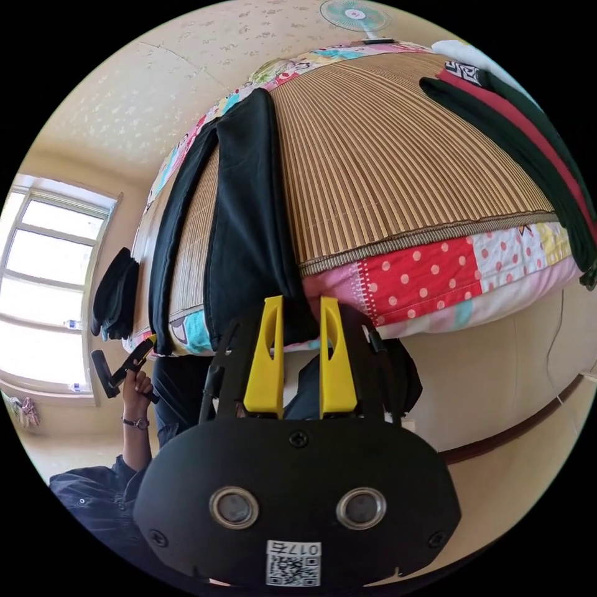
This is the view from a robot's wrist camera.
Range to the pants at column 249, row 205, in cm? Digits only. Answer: 19.6
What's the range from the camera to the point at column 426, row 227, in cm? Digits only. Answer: 10.9
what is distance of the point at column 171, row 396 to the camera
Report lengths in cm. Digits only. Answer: 37.6
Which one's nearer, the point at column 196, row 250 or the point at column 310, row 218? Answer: point at column 310, row 218
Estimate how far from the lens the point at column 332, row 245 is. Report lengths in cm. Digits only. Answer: 14.4
